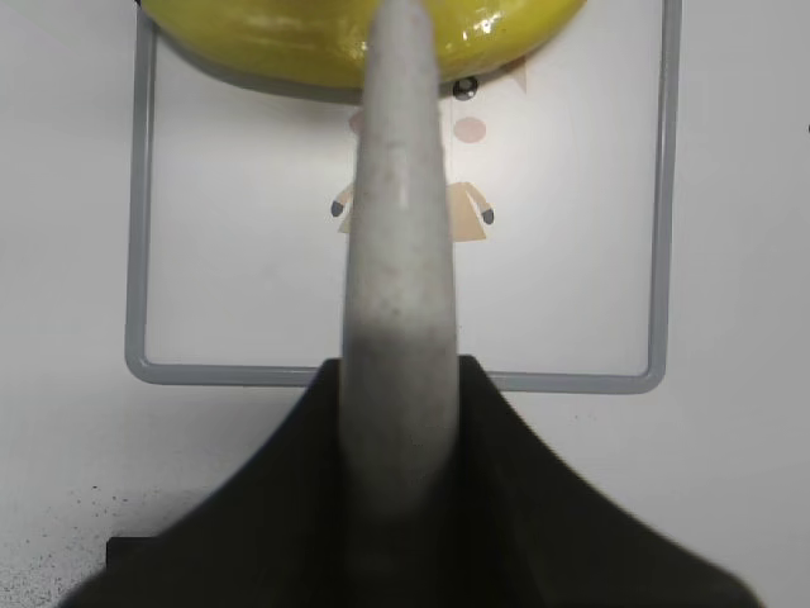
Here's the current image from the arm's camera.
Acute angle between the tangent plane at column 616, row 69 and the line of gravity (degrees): 90 degrees
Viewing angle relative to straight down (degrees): 4 degrees
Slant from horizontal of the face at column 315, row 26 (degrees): 6 degrees
